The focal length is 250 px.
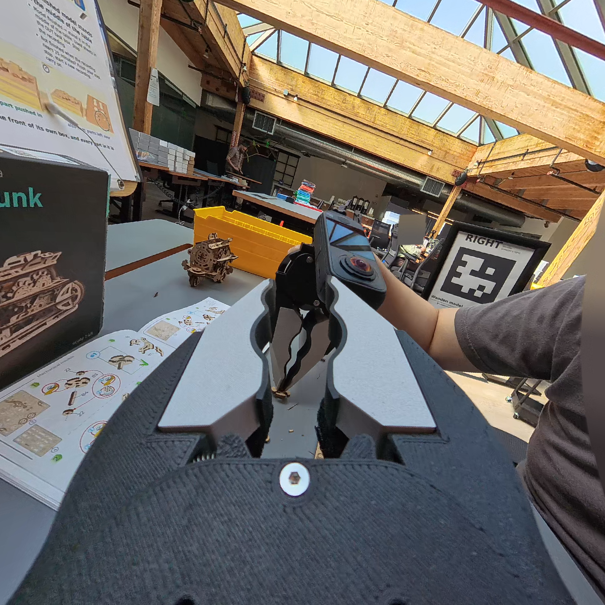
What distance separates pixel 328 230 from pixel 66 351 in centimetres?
27.1

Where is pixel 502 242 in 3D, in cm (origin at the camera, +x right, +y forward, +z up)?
(58.4, 74.1, 17.5)

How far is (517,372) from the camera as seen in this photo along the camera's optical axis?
0.351 metres

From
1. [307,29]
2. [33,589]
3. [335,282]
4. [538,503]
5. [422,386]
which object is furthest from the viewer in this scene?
[307,29]

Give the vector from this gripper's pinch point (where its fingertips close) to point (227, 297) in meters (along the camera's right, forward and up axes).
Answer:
(-0.136, 0.310, -0.006)

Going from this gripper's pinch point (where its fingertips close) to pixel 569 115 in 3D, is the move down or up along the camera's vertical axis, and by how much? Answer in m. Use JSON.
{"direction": "up", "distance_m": 2.524}

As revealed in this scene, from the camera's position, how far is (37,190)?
0.556 ft

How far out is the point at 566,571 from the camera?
0.216 m

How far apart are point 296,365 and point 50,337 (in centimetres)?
22.2

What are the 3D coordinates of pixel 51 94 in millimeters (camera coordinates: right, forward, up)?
(-271, 274, 225)

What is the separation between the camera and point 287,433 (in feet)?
0.812

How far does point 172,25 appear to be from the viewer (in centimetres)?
474.9

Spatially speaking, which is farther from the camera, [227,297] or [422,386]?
[227,297]

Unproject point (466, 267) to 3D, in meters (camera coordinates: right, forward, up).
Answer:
(0.518, 0.800, 0.111)

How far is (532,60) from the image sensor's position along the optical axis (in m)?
4.160

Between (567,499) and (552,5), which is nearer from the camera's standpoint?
(567,499)

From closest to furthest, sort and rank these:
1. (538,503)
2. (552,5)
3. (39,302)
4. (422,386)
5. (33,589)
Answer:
(33,589) → (422,386) → (39,302) → (538,503) → (552,5)

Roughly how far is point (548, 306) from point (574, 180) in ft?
23.534

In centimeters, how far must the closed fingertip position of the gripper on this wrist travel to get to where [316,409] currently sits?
19.2

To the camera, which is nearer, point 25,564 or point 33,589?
point 33,589

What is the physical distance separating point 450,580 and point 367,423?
1.15 inches

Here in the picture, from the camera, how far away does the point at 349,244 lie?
190 mm

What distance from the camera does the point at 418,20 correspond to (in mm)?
3175

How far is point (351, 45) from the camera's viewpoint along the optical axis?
3.278 meters

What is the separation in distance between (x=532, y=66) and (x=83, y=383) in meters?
6.893

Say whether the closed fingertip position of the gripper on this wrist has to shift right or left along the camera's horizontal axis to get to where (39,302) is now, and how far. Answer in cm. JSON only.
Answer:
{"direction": "left", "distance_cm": 20.6}

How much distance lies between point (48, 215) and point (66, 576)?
0.228 meters
